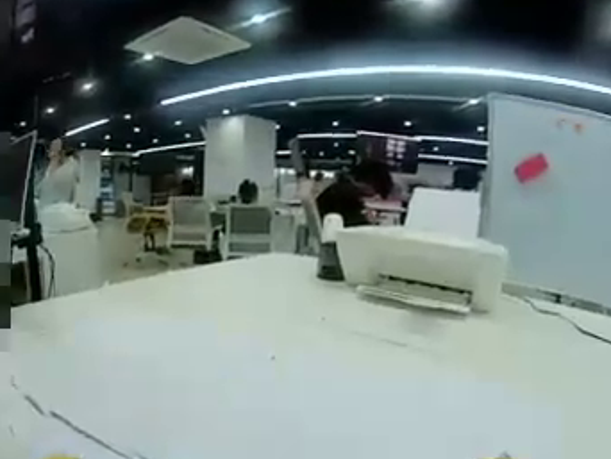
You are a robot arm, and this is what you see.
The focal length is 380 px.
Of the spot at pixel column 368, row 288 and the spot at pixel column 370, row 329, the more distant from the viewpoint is the spot at pixel column 368, row 288.
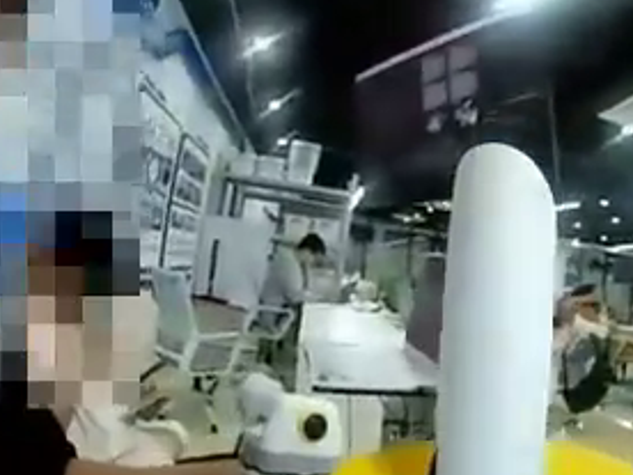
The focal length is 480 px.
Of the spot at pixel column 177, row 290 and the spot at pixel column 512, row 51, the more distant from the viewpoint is the spot at pixel column 177, row 290.
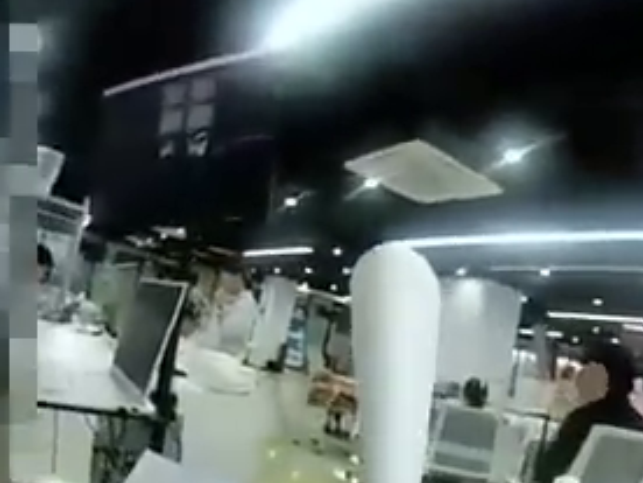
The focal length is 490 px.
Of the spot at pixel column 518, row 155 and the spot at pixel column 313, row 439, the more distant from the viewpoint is the spot at pixel column 313, row 439.
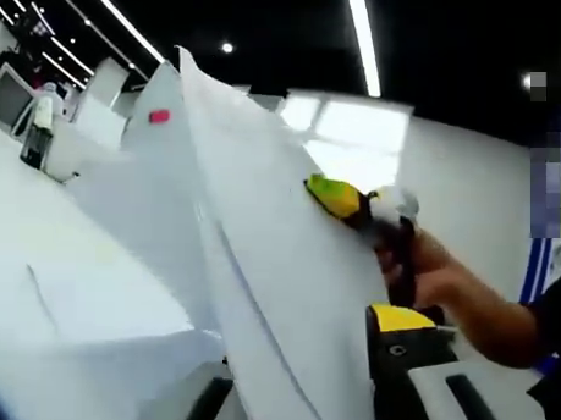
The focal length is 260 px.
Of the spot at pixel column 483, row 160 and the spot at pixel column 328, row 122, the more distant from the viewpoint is the spot at pixel column 328, row 122.
